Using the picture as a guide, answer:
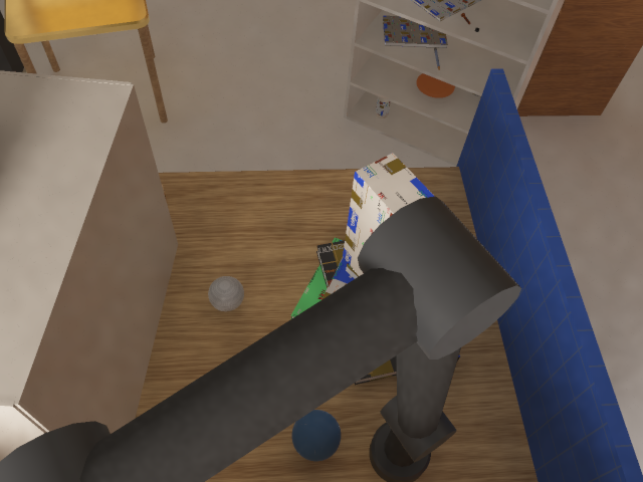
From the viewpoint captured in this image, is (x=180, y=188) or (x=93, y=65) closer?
(x=180, y=188)

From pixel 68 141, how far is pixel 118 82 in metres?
0.104

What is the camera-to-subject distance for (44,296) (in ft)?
1.880

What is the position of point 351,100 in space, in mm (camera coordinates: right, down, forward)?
(115, -545, 2326)

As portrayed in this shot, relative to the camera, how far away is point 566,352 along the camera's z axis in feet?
2.462

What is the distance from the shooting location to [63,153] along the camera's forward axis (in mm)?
672

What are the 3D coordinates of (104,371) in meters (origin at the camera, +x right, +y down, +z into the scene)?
(-0.261, 0.157, 0.725)

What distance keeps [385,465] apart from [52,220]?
0.526 metres

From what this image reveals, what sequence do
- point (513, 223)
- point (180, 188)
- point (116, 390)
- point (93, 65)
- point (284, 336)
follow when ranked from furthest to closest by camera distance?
point (93, 65) → point (180, 188) → point (513, 223) → point (116, 390) → point (284, 336)

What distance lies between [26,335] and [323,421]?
409 mm

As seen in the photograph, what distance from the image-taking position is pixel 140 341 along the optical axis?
2.824ft

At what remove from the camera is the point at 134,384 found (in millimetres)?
849

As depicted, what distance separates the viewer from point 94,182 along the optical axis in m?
0.651

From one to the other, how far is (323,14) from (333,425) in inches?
90.65

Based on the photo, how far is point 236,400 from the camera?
0.306 metres

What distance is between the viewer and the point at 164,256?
0.952 meters

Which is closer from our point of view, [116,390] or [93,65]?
[116,390]
